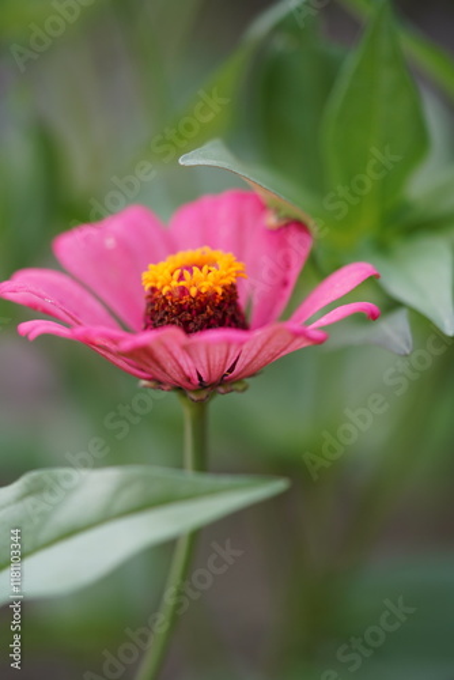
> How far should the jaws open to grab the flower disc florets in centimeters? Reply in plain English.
In reality, the flower disc florets is 1.7 centimetres wide.
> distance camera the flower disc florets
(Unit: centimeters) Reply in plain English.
The distance from the camera to the flower disc florets is 22.7 centimetres.
